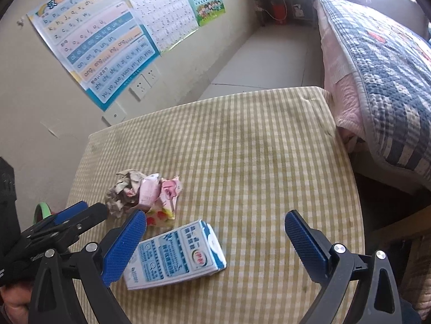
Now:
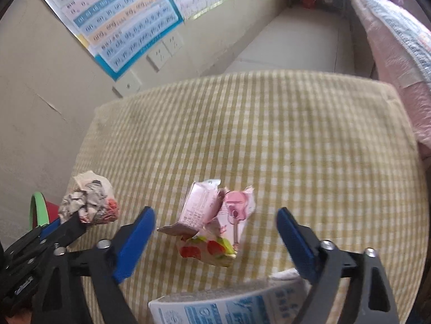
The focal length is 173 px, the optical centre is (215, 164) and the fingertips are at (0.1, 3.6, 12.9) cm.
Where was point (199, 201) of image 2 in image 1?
[148, 189]
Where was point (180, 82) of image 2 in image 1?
[149, 113]
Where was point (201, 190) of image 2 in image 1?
[148, 181]
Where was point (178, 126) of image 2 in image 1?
[146, 144]
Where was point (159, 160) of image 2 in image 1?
[133, 167]
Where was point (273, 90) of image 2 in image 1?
[206, 112]
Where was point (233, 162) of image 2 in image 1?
[175, 163]
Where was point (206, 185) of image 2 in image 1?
[150, 178]
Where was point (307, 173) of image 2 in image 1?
[221, 164]
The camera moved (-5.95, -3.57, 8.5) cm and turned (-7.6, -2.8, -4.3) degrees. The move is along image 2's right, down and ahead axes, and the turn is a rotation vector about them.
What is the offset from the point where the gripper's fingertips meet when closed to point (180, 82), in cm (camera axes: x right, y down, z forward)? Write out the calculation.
Same point in image 1: (149, 113)
Lens distortion: too large to triangulate
Depth by eye ≈ 23.1 cm
Right of the camera ≈ -5.1 cm
Down from the camera ≈ -12.0 cm
Offset = (right, down, depth) - fingertips = (-5.1, -12.0, 23.1) - (0.1, 3.6, 12.9) = (-5.2, -15.6, 10.2) cm
Would closing now pinch that exact spot? no
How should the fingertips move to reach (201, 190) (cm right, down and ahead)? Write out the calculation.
Same point in image 1: (148, 181)
Lens distortion: small
Without the rotation = (148, 181) rotated by (7.6, 2.8, 4.3) degrees = (157, 153)
Shift in x = 157 - 201 = -44 px
Pixels from centre = 157 - 215 = -58 px
Depth = (focal length × move right - pixels from centre × move ahead) / shift = (173 × (-5.95) - (-58) × 8.5) / (-44) = (-1029.35 - (-493)) / (-44) = -536.35 / (-44) = 12.2 cm
Right of the camera = (x - centre x) × depth / focal length = (201 - 215) × 12.2 / 173 = -1.0 cm
Down from the camera = (y - centre y) × depth / focal length = (190 - 164) × 12.2 / 173 = 1.8 cm
Offset = (right, down, depth) - fingertips = (-1.0, 1.8, 12.2) - (0.1, 3.6, 12.9) = (-1.1, -1.8, -0.7) cm
Would closing now pinch that exact spot? no
